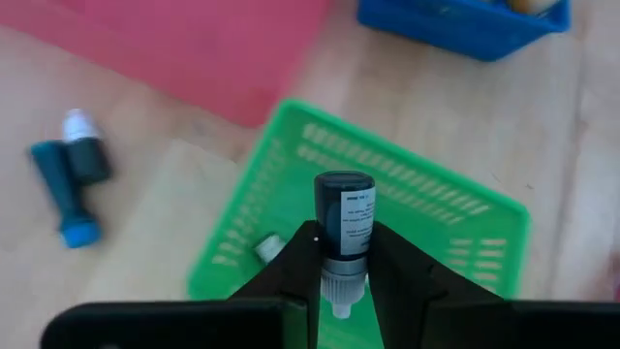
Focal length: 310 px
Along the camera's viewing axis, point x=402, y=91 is 0.251 meters out.
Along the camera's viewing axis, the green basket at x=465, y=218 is 0.202 meters out.
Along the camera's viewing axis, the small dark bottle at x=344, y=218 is 0.091 meters out.
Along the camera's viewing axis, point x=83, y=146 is 0.189 meters out.
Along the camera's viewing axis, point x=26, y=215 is 0.189 meters out.
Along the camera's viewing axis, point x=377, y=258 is 0.086 meters out.
